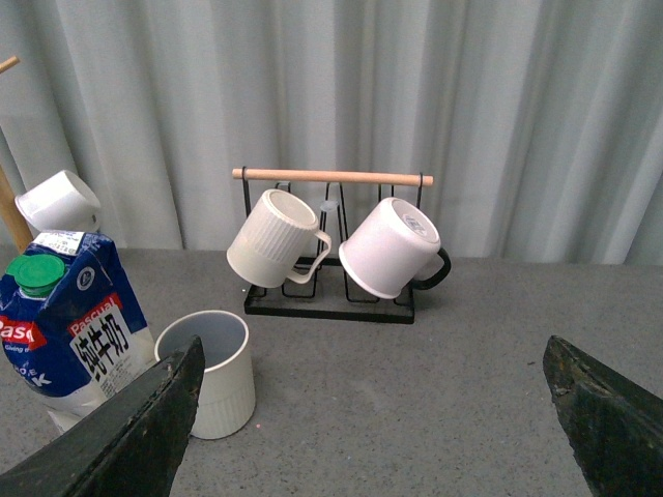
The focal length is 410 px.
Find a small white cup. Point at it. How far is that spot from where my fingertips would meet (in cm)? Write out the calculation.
Where the fingertips would meet: pixel (364, 346), depth ≈ 10.0 cm
Small white cup: pixel (226, 399), depth ≈ 36.9 cm
Ahead = object depth − fingertip depth = 36.9 − 10.0 = 26.9 cm
Right of the fingertips ≈ -10.3 cm
Down from the fingertips ≈ 10.8 cm
Total distance = √(ahead² + right² + down²) = √(26.9² + (-10.3)² + 10.8²) = 30.8 cm
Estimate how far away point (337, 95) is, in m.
0.568
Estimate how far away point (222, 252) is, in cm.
69.8
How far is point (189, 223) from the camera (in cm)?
69.6
